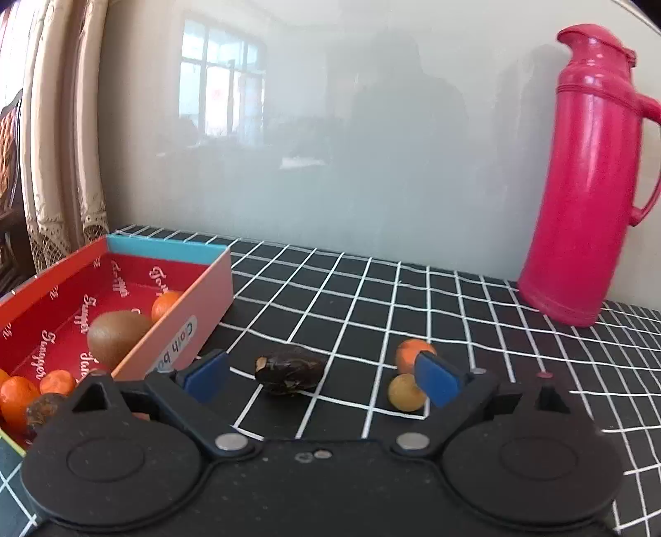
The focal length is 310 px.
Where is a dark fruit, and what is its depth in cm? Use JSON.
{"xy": [290, 370], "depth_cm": 18.3}
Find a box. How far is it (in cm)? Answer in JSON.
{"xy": [67, 312], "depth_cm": 23.1}
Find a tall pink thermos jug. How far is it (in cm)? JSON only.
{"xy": [570, 274], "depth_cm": 27.5}
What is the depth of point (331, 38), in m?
0.332
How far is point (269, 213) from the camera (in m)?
0.466
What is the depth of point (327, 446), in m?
0.056
